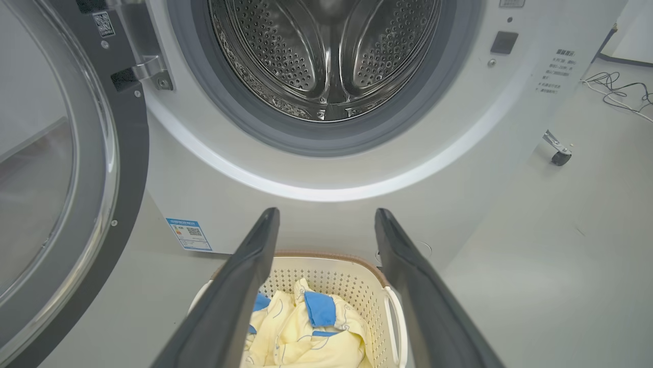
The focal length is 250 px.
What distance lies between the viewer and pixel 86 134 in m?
0.21

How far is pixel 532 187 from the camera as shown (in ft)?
2.64

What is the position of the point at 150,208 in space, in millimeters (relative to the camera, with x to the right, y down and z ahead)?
(-475, 84, 674)

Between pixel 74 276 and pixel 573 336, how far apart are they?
77.9 cm

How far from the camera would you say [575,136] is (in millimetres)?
1073

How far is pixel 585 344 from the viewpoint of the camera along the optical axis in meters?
0.46

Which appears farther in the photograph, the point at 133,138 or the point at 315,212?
the point at 315,212

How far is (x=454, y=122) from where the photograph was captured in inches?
12.60

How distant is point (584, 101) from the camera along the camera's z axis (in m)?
1.38

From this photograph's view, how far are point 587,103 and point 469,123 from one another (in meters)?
1.72

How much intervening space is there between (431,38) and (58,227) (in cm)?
41.3

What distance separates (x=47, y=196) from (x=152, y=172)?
191mm

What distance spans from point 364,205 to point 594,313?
0.58m

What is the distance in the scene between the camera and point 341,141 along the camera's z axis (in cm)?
35.6

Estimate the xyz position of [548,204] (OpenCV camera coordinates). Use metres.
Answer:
(0.686, 0.080, 0.746)

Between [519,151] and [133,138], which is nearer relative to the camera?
[133,138]

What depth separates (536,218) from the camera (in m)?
0.70

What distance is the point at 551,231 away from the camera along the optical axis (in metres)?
0.67

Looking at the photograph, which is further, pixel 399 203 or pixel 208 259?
pixel 208 259

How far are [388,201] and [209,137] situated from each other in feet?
0.94

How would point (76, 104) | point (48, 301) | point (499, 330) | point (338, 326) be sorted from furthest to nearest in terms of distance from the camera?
1. point (499, 330)
2. point (338, 326)
3. point (76, 104)
4. point (48, 301)

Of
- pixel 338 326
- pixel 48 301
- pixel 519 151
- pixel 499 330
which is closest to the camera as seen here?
pixel 48 301

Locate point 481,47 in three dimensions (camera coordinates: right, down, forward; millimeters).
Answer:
(167, -139, 261)
